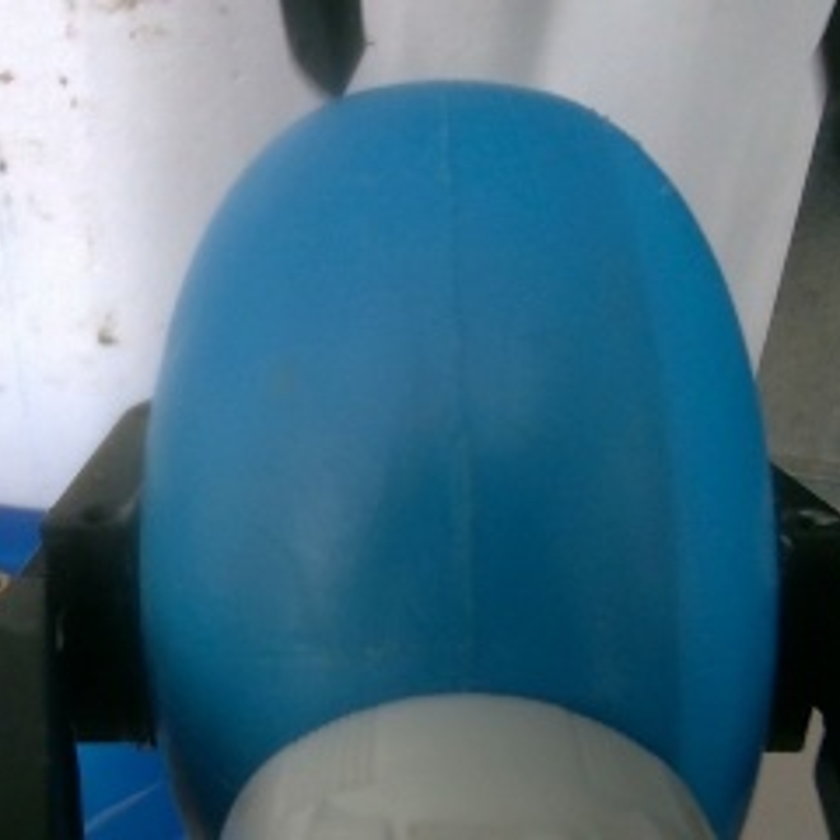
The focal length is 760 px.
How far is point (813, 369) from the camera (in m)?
0.377
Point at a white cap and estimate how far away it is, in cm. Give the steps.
Location: (456, 764)
Endpoints: (267, 766), (663, 766)
Size in the image = 663 − 267 = 396 px
Physical size ≈ 3.1 cm
Distance from the camera = focal length × physical size ÷ size in the image = 760 × 3.1 ÷ 396 = 5.9 cm
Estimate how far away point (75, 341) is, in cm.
31.7
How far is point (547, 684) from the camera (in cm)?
6.5
